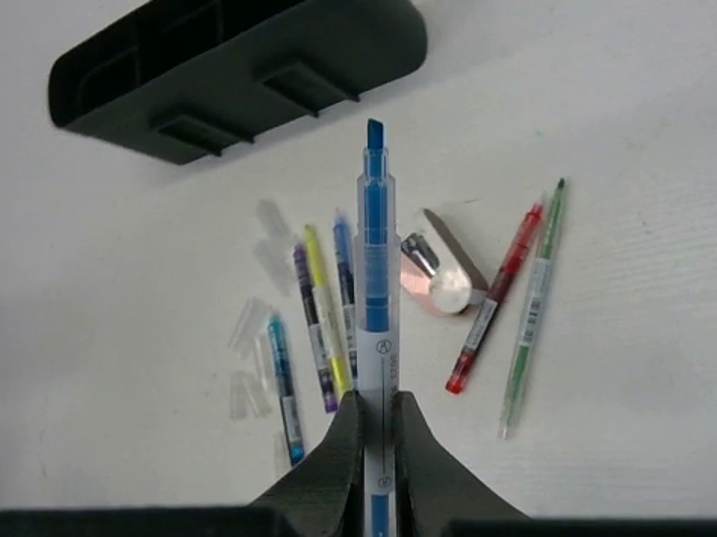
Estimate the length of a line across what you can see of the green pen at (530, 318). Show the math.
Actual span ≈ 14.6 cm
Endpoints: (503, 438), (563, 179)
Apparent span = √((563 − 503)² + (438 − 179)²) = 266 px
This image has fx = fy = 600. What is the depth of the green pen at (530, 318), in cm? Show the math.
Distance = focal length × actual span ÷ apparent span = 600 × 14.6 ÷ 266 = 32.9 cm
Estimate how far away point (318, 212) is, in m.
0.403
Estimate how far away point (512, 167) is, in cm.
33.9
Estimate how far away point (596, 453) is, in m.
0.309
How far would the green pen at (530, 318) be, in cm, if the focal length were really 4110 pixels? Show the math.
Distance = focal length × actual span ÷ apparent span = 4110 × 14.6 ÷ 266 = 225.6 cm
